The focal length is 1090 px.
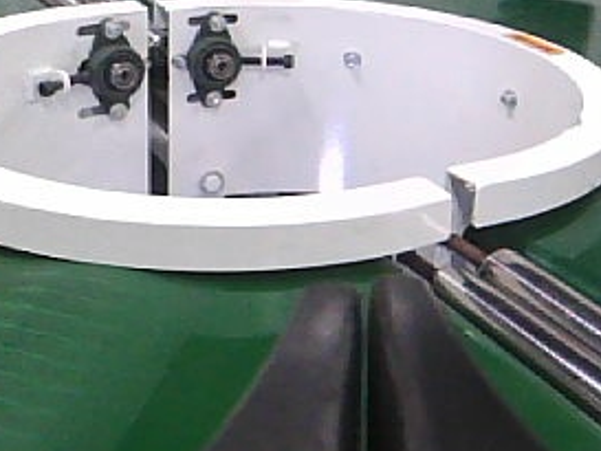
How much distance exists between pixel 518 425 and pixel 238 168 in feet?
3.849

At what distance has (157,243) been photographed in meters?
0.676

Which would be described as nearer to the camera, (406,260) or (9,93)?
(406,260)

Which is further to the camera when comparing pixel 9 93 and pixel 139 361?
pixel 9 93

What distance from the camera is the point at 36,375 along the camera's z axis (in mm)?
589

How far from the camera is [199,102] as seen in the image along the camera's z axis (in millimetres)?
1204

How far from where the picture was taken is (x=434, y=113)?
1.185 m

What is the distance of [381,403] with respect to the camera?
0.098 m

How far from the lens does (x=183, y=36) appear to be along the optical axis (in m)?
1.168

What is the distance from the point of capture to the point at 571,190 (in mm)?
796

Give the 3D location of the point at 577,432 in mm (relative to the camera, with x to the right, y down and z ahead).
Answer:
(141, 104, 564)

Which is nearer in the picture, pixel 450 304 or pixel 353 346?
pixel 353 346

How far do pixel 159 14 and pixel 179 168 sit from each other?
181 mm

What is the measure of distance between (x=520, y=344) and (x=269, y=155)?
0.658 meters

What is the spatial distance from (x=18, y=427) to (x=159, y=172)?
69.0 centimetres

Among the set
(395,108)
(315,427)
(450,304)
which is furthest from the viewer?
(395,108)

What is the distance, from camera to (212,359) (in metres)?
0.608

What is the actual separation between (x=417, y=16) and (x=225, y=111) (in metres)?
0.240

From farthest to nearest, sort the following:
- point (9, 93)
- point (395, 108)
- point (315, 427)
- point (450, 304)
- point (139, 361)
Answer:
point (395, 108), point (9, 93), point (450, 304), point (139, 361), point (315, 427)

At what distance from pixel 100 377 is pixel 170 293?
89 millimetres

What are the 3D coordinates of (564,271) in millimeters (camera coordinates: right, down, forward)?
(176, 31, 726)

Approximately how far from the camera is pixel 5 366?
0.594 metres

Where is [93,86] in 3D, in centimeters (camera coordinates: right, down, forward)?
(-21.3, -14.3, 111.9)
